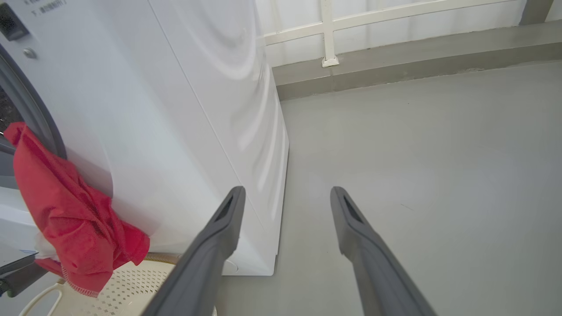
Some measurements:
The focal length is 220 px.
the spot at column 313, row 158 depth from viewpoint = 65cm
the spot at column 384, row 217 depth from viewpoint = 45cm
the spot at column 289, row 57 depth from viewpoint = 100cm
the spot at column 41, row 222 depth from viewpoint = 21cm
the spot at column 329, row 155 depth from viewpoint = 64cm
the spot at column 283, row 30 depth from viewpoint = 85cm
